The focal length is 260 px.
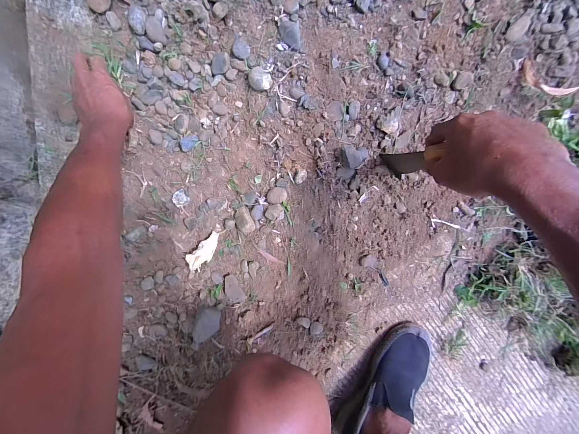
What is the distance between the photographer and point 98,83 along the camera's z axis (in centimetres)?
41.6

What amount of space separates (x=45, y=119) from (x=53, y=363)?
512mm

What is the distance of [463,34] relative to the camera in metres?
0.483

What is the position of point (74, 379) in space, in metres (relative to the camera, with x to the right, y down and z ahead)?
(-0.141, 0.107, 0.172)

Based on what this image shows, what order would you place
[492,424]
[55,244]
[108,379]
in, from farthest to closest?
[492,424] > [55,244] > [108,379]

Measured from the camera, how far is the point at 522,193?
218mm

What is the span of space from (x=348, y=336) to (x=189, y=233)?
375 mm

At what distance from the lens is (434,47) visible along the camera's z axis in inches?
19.11

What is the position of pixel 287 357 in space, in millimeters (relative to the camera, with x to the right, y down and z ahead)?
(-4, 280, 521)

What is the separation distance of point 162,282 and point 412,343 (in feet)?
1.650

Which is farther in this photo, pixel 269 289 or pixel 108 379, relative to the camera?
pixel 269 289

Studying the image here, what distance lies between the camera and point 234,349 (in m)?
0.510

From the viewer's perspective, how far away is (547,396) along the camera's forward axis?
1.930ft

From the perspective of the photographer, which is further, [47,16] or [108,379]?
[47,16]

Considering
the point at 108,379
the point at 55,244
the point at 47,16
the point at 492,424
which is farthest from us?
the point at 492,424

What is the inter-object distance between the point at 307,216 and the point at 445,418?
0.532 metres

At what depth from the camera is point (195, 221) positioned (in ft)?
1.651

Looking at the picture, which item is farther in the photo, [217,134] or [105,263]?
[217,134]

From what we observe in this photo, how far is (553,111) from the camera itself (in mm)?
513

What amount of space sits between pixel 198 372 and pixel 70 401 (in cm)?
39.9

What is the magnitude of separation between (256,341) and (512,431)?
60.6cm

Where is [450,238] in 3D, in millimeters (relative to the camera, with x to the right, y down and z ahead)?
(332, 44, 544)

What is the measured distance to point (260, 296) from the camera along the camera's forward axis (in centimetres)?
52.4
